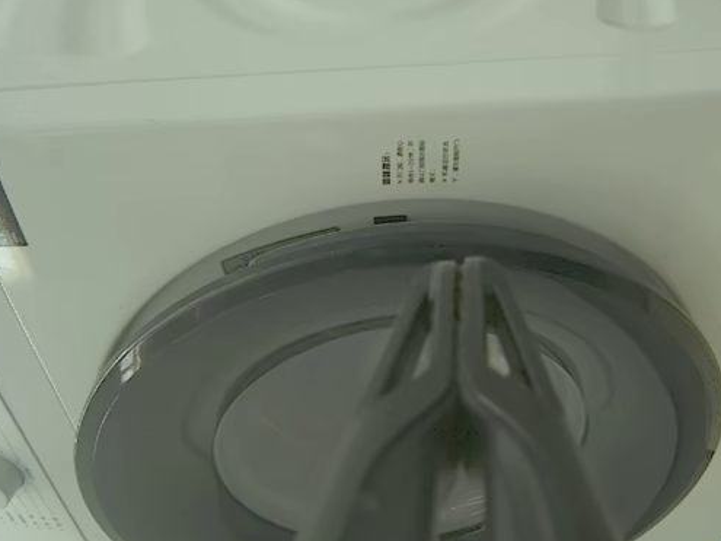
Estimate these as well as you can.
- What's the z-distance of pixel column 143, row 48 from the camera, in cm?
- Depth: 44.8 centimetres.
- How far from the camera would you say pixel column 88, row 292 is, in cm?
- Around 46.4 centimetres.
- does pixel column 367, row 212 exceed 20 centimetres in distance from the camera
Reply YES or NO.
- YES
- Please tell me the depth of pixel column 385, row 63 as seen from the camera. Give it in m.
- About 0.413 metres from the camera.
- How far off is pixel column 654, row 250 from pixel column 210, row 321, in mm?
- Approximately 280 millimetres.
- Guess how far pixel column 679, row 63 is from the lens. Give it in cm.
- Somewhere near 40.2 centimetres.
